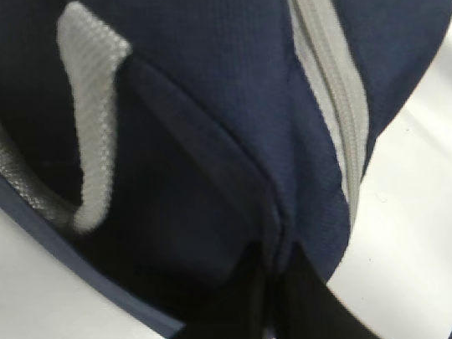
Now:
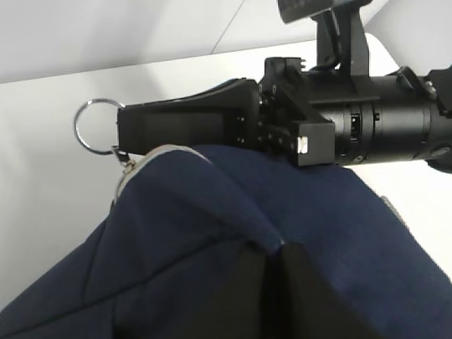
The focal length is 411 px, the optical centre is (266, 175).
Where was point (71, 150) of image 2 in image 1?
out of view
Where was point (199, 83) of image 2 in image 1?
out of view
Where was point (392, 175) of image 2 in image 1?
out of view
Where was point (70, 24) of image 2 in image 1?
out of view
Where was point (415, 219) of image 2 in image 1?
out of view
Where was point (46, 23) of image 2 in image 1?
out of view
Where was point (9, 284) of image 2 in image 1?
out of view
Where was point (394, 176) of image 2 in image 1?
out of view
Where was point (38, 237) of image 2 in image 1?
out of view
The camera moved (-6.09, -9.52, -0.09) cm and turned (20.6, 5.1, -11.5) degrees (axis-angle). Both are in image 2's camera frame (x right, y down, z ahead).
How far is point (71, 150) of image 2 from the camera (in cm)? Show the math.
In image 1: out of view, so can't triangulate
Estimated depth ~ 34.7 cm
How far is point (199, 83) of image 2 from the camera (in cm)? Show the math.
In image 1: out of view, so can't triangulate
Estimated depth ~ 46.8 cm
